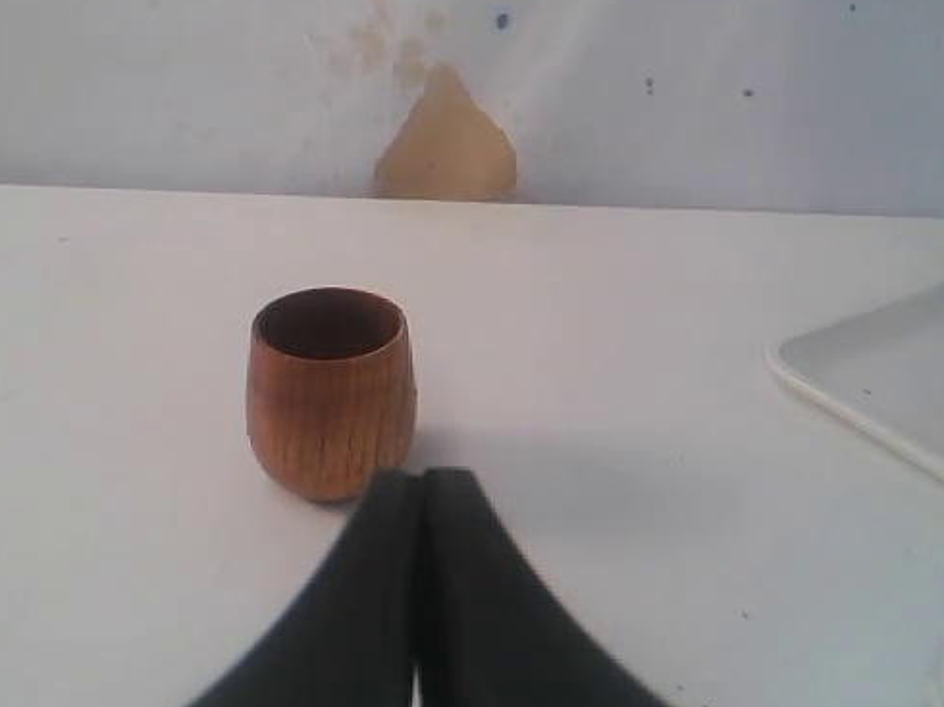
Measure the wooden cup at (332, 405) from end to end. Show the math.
Real span ≈ 9.6 cm
Edges: (332, 288), (332, 503)
Span in pixels = 503 - 288 = 215 px
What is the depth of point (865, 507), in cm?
41.7
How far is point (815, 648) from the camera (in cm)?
34.6
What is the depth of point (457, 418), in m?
0.465
